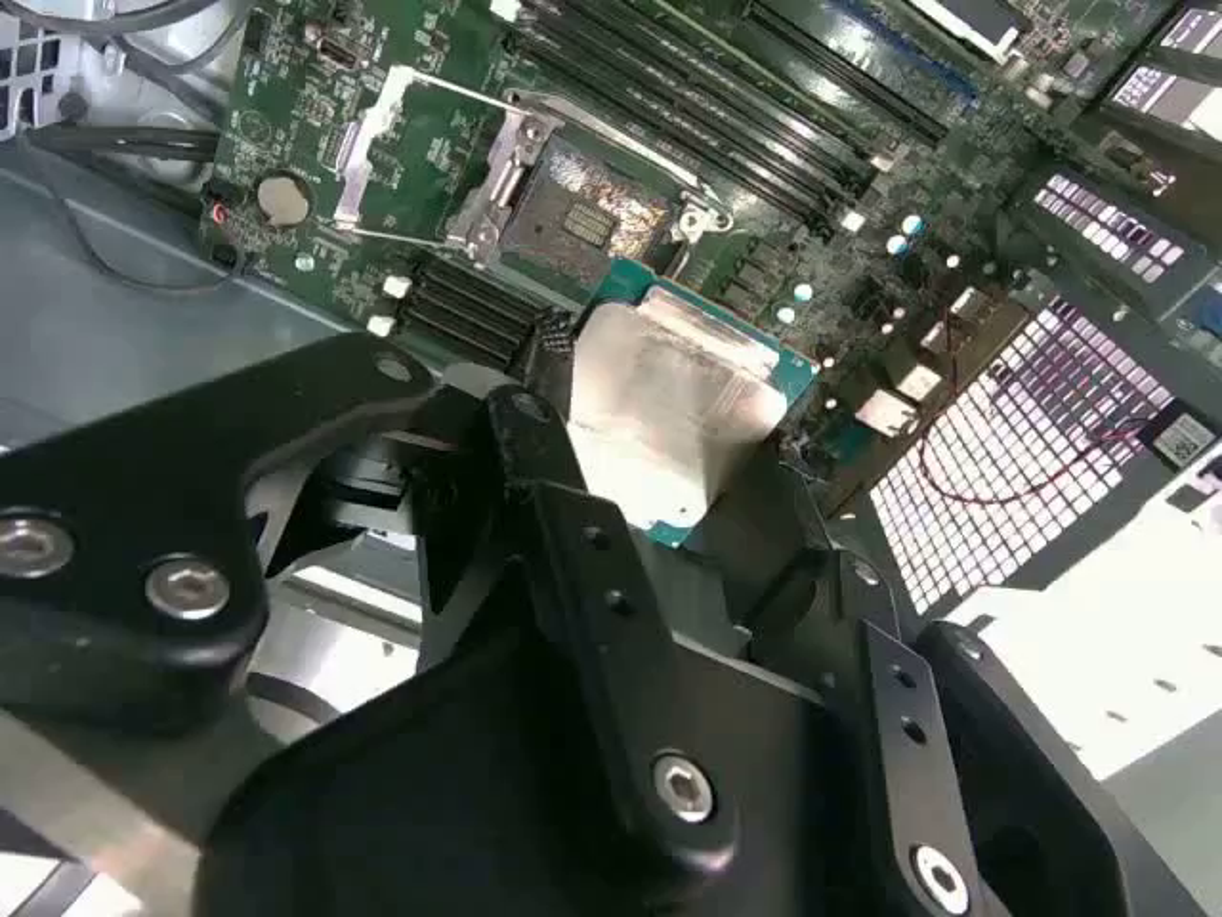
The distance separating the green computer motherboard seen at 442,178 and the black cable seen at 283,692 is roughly 10 inches.
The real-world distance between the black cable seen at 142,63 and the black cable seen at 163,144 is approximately 1 inch.
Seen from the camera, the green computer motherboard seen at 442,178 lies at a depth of 12 inches.
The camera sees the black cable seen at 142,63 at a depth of 11 inches.
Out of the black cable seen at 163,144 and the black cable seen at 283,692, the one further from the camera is the black cable seen at 283,692.
